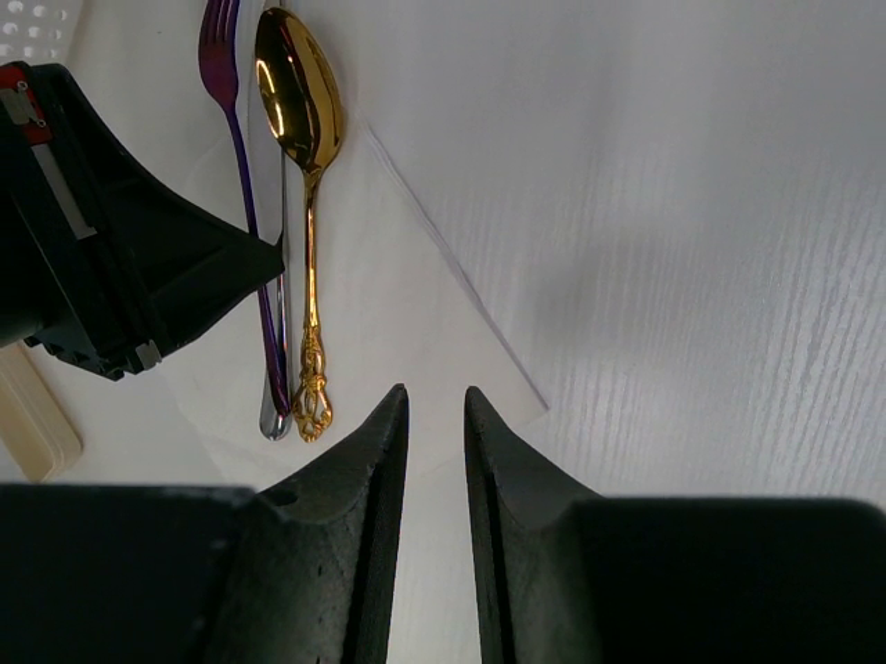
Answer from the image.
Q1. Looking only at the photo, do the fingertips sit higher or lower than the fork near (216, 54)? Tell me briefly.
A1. In the photo, the fingertips appear lower than the fork near (216, 54).

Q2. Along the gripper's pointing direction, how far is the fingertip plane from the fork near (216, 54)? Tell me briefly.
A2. The fork near (216, 54): 189 mm.

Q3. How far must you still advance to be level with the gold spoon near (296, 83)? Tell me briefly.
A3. Around 142 mm to go.

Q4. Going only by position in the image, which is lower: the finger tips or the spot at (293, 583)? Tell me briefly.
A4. In the image, the spot at (293, 583) appears lower than the finger tips.

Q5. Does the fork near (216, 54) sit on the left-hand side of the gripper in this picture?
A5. yes

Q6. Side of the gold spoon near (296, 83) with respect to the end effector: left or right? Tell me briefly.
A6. Left.

